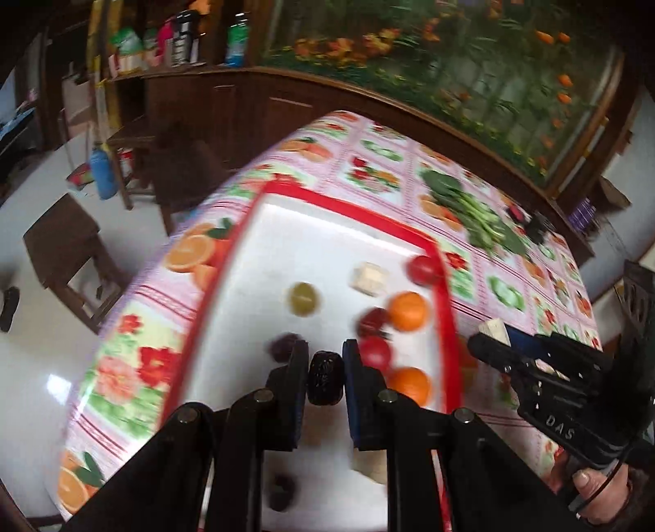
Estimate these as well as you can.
The camera is separated from pixel (x=326, y=167) by 0.336 meters.
The segment joining pixel (x=376, y=172) and pixel (x=326, y=167) has a length of 0.092 meters.
In this photo, of pixel (x=536, y=260) and pixel (x=304, y=191), the more distant one is pixel (x=536, y=260).
